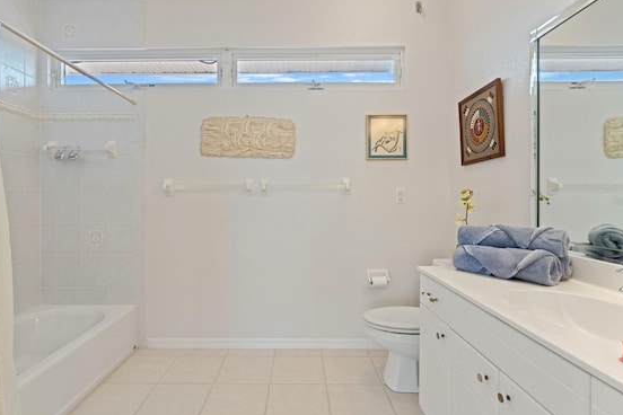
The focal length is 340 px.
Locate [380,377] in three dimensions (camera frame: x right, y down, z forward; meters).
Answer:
(0.42, 1.03, 2.10)

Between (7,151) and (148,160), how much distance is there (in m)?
0.83

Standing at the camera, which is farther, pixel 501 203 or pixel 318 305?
pixel 318 305

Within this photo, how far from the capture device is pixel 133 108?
7.74ft

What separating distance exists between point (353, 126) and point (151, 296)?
1.91 m

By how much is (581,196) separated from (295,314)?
5.90ft

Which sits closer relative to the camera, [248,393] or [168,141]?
[248,393]

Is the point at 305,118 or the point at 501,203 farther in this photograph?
the point at 305,118

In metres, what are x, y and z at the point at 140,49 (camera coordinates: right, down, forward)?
(-1.25, -1.15, 2.37)

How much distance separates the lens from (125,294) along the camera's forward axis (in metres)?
2.40

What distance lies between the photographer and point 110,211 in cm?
237

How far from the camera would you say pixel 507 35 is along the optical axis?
5.83ft

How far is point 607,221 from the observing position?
4.16 feet

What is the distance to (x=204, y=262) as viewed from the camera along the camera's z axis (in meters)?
2.42

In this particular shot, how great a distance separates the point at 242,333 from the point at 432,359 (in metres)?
1.42

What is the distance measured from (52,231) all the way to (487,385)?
8.98 ft

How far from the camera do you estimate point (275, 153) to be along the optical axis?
7.89ft

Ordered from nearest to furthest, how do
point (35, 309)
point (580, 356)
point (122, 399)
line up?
point (580, 356) < point (122, 399) < point (35, 309)

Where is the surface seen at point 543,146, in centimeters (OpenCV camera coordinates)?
(101, -27, 153)

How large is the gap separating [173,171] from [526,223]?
2169 millimetres

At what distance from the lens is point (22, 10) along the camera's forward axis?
2.15 meters

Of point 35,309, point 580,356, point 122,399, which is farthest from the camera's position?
point 35,309

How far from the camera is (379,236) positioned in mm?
2483
